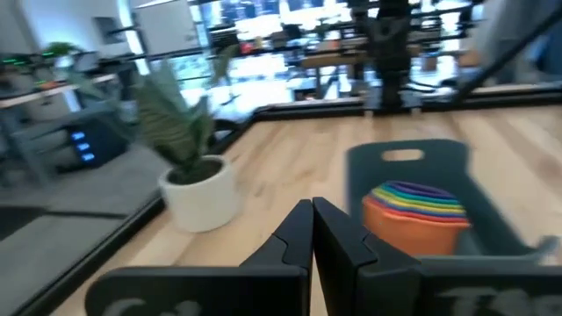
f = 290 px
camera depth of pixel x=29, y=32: 2922 mm
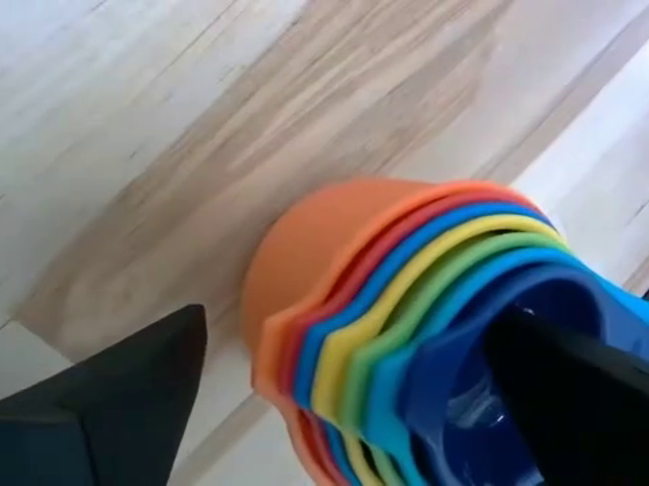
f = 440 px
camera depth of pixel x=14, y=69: 91 mm
